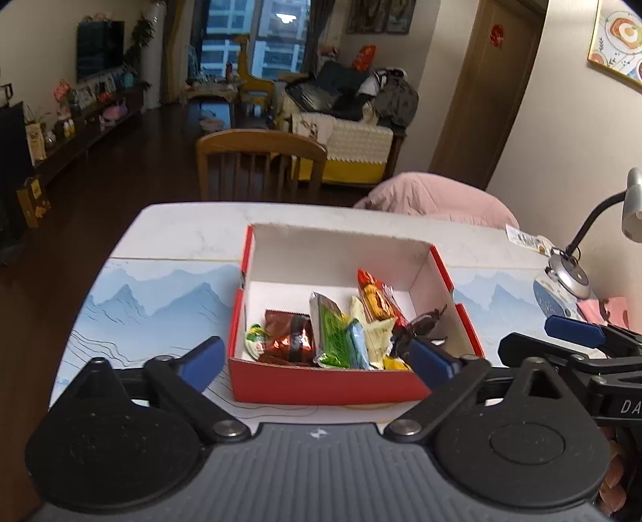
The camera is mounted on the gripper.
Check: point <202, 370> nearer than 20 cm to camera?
yes

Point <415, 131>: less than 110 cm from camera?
no

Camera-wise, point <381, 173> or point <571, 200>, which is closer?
point <571, 200>

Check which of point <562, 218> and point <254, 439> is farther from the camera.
point <562, 218>

